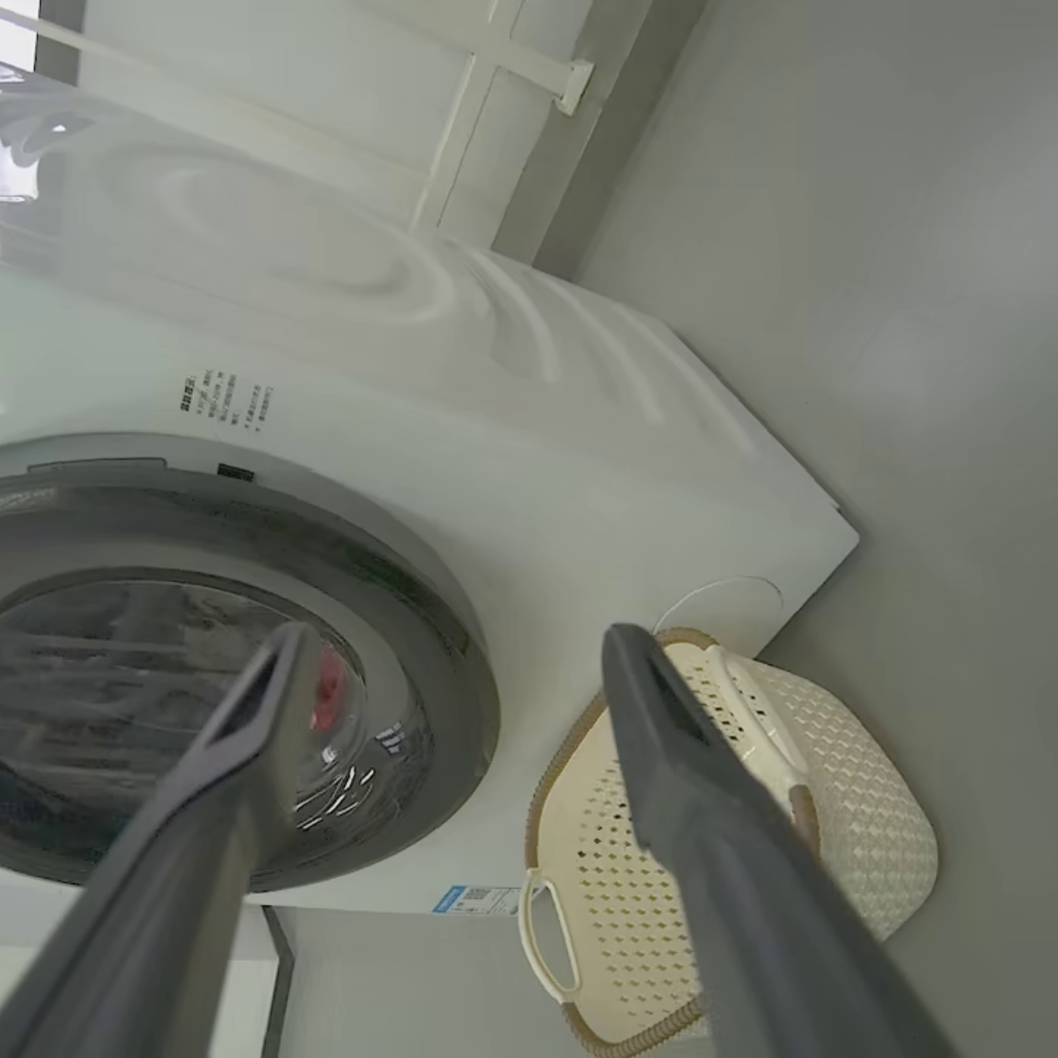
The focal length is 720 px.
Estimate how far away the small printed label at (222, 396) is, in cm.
37.2
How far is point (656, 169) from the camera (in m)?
1.005
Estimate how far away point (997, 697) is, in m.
0.439
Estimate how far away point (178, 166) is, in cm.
57.9
